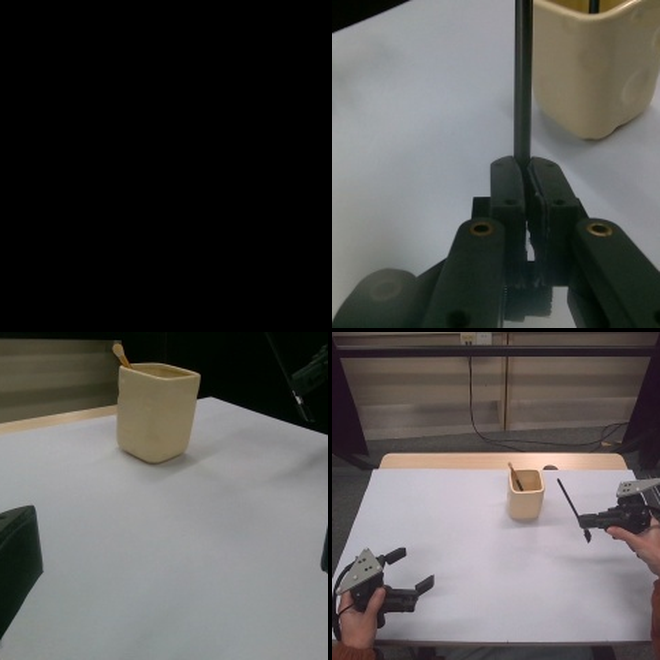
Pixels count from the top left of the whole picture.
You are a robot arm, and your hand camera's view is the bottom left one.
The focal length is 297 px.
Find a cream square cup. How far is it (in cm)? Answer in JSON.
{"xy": [156, 410], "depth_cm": 34.4}
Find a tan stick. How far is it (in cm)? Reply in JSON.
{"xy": [119, 354], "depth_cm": 35.1}
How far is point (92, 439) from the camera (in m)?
0.440
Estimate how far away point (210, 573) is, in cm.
23.9
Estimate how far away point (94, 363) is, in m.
1.696
